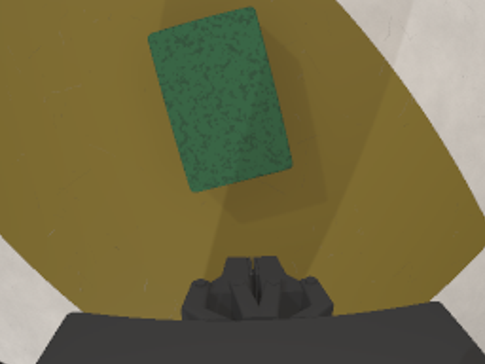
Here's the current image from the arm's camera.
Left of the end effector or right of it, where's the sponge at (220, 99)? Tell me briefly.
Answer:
My answer: left.
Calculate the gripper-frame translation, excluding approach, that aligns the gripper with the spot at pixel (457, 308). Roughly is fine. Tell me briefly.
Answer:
24 cm right and 13 cm down.
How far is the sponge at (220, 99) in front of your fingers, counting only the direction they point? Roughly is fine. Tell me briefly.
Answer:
Around 7 cm forward.
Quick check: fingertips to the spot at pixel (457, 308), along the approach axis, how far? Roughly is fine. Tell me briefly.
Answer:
10 cm.
